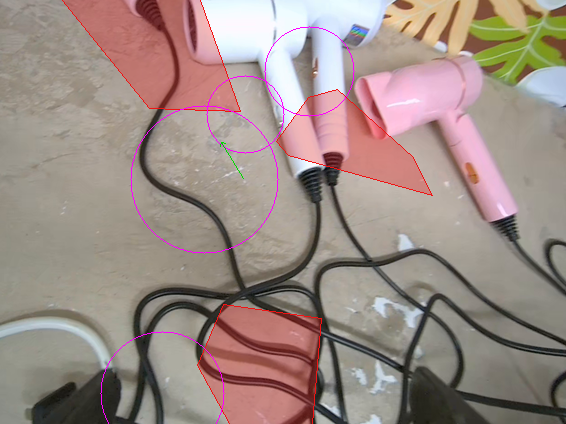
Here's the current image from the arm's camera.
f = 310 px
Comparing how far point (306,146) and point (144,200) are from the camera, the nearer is point (144,200).
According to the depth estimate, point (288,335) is 25.8 cm from the camera.
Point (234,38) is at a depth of 30.1 cm.
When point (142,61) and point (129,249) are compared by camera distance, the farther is point (142,61).
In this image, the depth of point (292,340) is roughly 25.8 cm.
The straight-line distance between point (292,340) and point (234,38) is 27.1 cm.
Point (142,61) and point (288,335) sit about 28.8 cm from each other.
